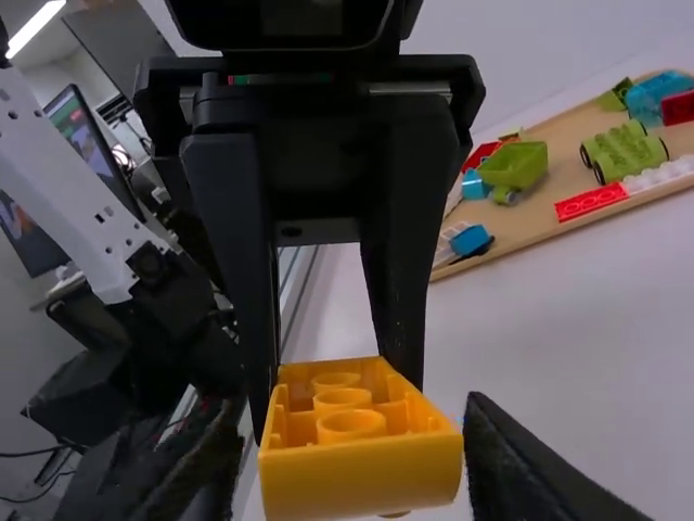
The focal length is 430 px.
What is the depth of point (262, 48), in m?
0.100
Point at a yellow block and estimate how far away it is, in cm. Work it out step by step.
Location: (355, 445)
Edge pixels: (261, 443), (459, 432)
Apparent size = sqrt((459 - 261)^2 + (443 - 432)^2) = 198 px
Actual size ≈ 3.1 cm
Distance from the camera = focal length * actual size / apparent size = 430 * 3.1 / 198 = 6.7 cm
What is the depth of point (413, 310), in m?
0.113
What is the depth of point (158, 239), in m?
0.392
